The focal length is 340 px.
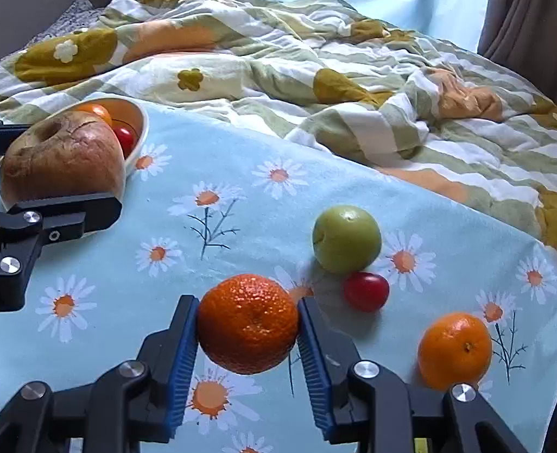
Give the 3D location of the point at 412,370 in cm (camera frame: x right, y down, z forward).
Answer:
(10.4, 10.9, 22.3)

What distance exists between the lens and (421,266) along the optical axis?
276mm

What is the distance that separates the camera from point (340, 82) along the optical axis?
27.32 inches

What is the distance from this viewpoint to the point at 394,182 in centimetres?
33.5

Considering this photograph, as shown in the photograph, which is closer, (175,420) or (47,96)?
(175,420)

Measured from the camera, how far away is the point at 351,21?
3.238 feet

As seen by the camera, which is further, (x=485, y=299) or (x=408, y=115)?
(x=408, y=115)

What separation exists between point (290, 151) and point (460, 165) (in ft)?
1.449

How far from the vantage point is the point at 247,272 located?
27.3cm

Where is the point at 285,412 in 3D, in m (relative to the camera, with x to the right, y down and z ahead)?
(0.007, 0.130, 0.208)

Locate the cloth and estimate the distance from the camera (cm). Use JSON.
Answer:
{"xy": [190, 233], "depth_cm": 29.7}

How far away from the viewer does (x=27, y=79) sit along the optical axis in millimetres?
714

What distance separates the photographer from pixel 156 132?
0.382 m

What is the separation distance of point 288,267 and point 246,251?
0.038 metres

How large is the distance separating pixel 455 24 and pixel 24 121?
1.652 m

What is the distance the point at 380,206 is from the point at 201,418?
0.244 metres

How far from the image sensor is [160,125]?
39.1 cm

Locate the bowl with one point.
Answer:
(139, 135)

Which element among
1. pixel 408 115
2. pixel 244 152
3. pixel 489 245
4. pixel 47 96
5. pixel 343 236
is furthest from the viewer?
pixel 47 96

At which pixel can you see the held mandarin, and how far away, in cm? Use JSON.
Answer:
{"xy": [248, 323], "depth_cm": 10.9}
